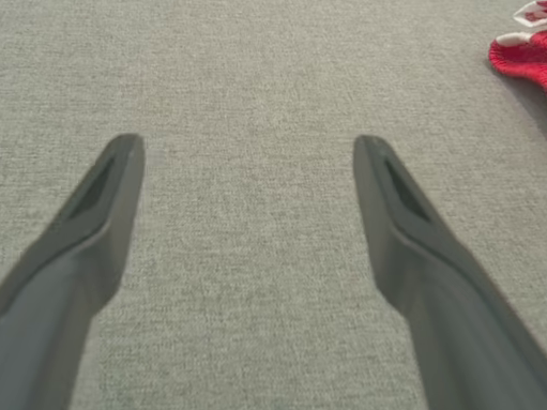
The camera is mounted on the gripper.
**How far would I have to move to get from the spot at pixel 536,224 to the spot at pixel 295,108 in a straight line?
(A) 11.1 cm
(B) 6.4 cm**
(A) 11.1 cm

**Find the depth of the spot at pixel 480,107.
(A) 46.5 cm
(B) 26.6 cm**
(B) 26.6 cm

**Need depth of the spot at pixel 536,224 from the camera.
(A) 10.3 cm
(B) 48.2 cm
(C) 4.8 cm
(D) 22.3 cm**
(D) 22.3 cm

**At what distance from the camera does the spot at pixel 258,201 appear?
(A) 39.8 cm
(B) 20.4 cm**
(B) 20.4 cm

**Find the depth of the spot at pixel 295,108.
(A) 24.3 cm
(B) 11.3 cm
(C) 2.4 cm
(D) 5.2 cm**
(A) 24.3 cm

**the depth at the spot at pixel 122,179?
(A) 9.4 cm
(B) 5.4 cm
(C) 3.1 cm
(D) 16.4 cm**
(A) 9.4 cm

